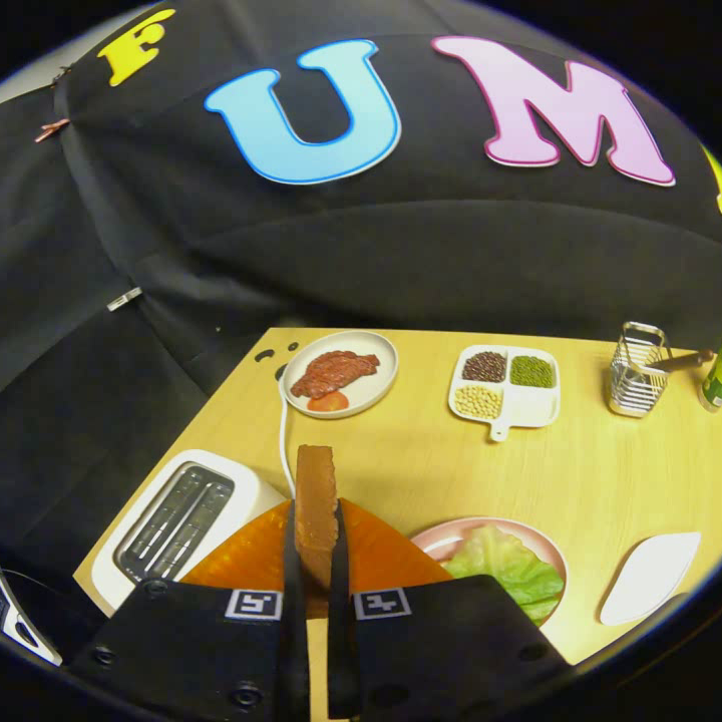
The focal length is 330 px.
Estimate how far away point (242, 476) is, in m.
0.26
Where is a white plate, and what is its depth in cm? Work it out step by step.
Position in the image: (363, 342)
Opposite edges: (282, 389), (397, 360)
Size in the image = sqrt((397 - 282)^2 + (389 - 360)^2) = 119 px
Physical size ≈ 21.6 cm
Distance = focal length * physical size / size in the image = 330 * 21.6 / 119 = 59.9 cm
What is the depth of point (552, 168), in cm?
30.7
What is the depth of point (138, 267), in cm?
80.4
